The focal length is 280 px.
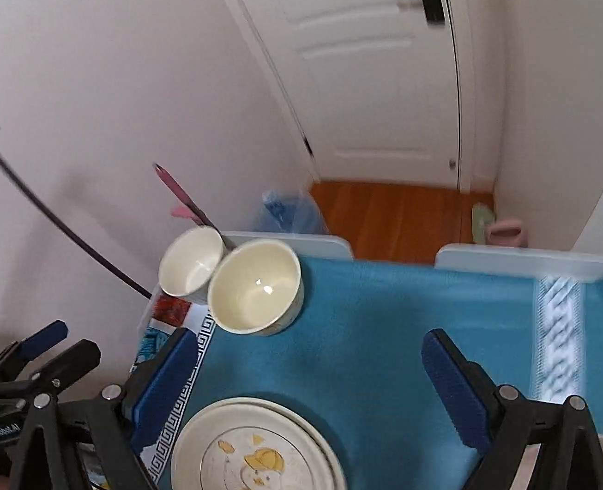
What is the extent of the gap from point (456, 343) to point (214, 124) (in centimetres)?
97.0

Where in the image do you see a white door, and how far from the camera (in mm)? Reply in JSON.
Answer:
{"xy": [363, 54], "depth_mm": 897}

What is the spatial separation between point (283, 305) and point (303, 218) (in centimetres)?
68.3

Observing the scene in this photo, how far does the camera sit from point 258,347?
12.80 inches

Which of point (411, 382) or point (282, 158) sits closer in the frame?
point (411, 382)

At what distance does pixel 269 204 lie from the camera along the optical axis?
956mm

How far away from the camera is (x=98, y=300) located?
2.038 feet

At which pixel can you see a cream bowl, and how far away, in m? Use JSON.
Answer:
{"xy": [256, 287], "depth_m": 0.365}

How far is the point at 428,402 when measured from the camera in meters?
0.225

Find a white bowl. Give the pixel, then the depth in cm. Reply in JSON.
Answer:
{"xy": [189, 262], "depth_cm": 42.0}

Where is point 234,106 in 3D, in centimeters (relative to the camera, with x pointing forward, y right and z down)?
(97.7, -25.6, -53.2)

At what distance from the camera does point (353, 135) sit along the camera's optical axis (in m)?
1.272

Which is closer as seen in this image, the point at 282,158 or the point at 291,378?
the point at 291,378

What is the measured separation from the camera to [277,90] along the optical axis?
3.777 feet

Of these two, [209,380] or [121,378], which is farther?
[121,378]

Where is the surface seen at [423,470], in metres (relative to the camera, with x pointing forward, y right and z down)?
(0.186, 0.116, 0.212)

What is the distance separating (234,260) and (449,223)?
1.125 meters

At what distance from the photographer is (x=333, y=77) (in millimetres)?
1037

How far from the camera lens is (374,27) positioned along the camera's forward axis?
779 millimetres

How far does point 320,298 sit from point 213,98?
2.837ft

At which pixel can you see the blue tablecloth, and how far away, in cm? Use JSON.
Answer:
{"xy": [400, 322], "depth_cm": 28.2}
